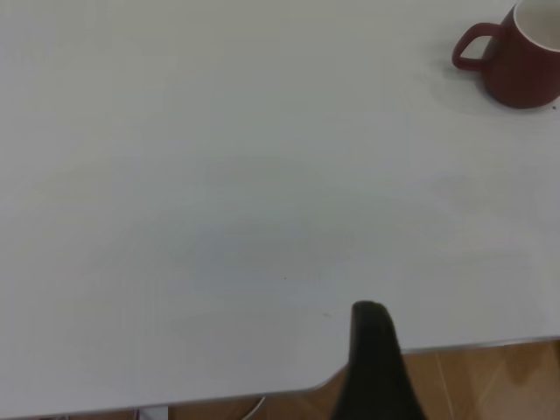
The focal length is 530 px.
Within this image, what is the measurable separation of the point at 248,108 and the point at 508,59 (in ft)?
0.88

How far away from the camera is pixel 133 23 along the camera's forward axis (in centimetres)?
62.6

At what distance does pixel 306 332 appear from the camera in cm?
47.3

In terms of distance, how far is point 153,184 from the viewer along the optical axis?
0.54m

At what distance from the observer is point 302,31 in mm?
624

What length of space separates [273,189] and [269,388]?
0.19 meters

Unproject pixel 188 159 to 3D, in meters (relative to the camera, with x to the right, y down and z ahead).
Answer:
(-0.100, -0.058, 0.548)

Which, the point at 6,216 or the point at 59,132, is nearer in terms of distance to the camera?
the point at 6,216

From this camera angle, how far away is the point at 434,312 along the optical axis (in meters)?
0.48

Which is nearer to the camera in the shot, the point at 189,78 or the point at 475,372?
the point at 189,78

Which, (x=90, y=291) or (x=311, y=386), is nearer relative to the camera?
(x=311, y=386)

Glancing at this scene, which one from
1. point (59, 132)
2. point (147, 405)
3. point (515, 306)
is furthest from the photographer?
point (59, 132)

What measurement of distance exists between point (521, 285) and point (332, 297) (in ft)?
0.57

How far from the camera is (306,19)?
2.073 feet

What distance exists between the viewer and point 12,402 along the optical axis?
445 mm

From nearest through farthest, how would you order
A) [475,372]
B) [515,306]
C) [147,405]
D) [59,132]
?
[147,405] → [515,306] → [59,132] → [475,372]

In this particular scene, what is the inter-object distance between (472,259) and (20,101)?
490 mm

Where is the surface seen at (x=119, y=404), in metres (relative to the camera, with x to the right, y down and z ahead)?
(-0.137, 0.156, 0.446)

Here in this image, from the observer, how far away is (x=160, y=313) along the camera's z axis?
47.9 cm

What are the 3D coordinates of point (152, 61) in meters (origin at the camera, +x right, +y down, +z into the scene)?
(-0.149, -0.173, 0.602)

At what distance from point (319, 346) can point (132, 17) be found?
1.425 feet

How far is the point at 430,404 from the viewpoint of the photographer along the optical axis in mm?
1342

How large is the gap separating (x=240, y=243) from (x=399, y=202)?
162mm
